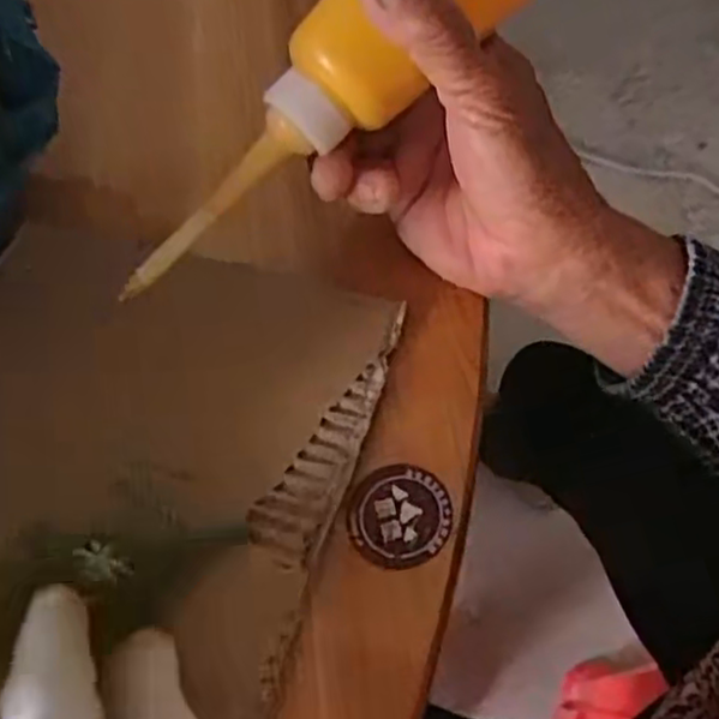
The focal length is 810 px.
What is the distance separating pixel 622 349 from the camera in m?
0.301

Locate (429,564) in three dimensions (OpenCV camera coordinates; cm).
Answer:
(2.2, 6.4, 26.1)

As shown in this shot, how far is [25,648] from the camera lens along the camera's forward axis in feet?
0.708

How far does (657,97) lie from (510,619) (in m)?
0.831

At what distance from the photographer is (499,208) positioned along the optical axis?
271 millimetres

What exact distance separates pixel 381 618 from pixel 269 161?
15.4cm

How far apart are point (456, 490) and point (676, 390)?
0.314 ft

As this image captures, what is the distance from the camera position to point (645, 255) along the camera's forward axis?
28.0cm

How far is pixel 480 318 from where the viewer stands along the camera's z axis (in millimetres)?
301

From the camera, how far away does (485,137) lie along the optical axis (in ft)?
0.841

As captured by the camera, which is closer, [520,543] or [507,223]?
[507,223]

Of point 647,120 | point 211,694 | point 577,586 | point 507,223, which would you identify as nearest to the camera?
point 211,694

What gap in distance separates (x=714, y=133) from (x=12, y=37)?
3.735ft

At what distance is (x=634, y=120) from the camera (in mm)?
1233

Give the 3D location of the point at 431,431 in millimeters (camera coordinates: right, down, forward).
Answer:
(25, 24, 282)

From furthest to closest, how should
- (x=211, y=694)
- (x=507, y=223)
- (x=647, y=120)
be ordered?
1. (x=647, y=120)
2. (x=507, y=223)
3. (x=211, y=694)

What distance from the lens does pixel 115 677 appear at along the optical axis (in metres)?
0.216

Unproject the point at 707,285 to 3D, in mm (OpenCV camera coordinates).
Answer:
(125, -27, 284)

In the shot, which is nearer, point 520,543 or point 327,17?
point 327,17

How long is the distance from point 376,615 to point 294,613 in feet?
0.082

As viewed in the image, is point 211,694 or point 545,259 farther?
point 545,259

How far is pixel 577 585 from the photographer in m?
0.932
